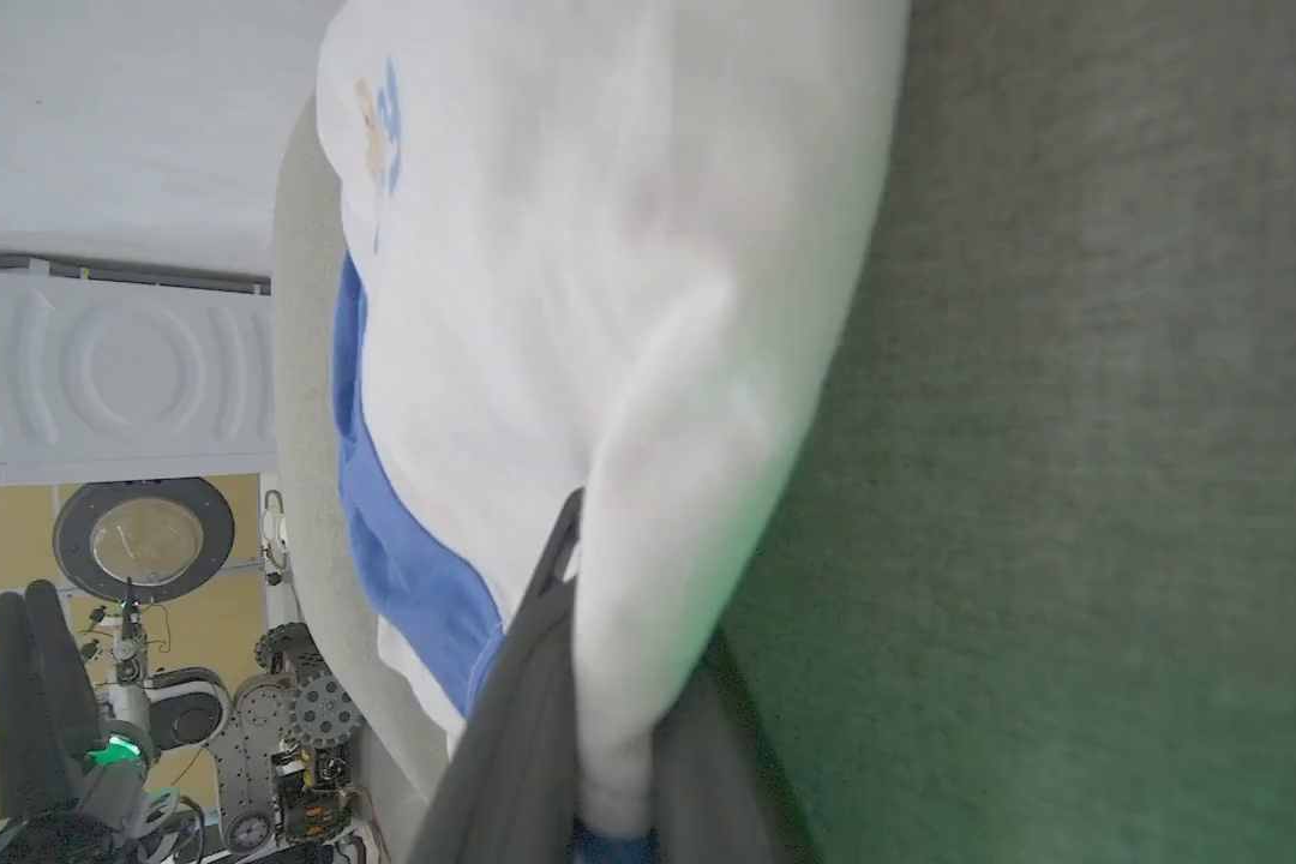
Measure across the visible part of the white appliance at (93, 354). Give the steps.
Actual size ≈ 38.0 cm
Edges: (93, 279), (93, 480)
Apparent size = 480 − 279 = 201 px
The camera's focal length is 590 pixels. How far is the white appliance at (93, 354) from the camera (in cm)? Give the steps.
Distance from the camera = focal length × actual size / apparent size = 590 × 38.0 / 201 = 111.5 cm
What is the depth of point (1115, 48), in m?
0.076
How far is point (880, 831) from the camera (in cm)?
10.3
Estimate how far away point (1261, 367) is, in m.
0.066
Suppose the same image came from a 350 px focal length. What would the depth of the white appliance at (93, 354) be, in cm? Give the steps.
Distance from the camera = focal length × actual size / apparent size = 350 × 38.0 / 201 = 66.2 cm
